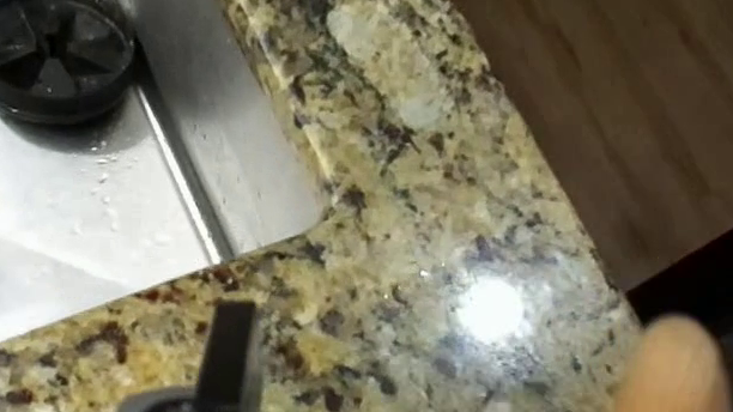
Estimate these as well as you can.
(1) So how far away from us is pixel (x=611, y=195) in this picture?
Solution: 144.4 cm
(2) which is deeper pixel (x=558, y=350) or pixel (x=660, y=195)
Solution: pixel (x=660, y=195)
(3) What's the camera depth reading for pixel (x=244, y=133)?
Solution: 37.9 cm
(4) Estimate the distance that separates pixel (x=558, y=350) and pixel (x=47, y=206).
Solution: 27.4 cm
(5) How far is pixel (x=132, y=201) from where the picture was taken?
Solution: 46.2 cm
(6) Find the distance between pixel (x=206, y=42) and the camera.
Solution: 38.5 cm
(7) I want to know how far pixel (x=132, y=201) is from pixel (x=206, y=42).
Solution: 11.7 cm
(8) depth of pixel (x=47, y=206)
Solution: 45.0 cm
